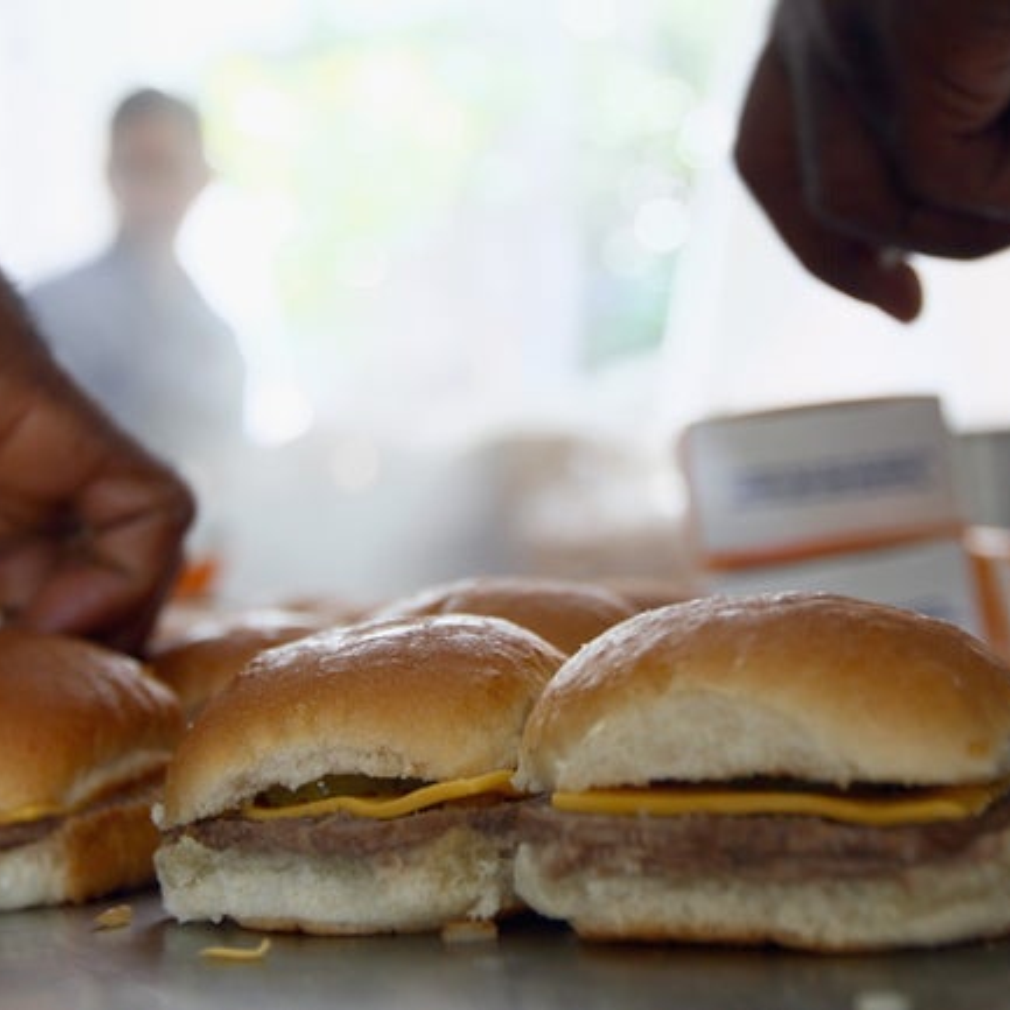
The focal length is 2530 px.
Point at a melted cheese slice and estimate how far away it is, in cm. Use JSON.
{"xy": [784, 803], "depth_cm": 31.0}
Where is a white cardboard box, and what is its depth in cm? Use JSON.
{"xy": [878, 579], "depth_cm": 51.3}
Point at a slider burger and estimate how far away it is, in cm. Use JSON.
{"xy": [801, 782], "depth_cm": 31.5}
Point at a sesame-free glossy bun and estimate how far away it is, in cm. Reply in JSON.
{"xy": [784, 700], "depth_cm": 30.8}
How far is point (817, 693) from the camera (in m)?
0.308
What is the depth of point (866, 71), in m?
0.396
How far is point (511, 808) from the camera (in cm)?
33.5
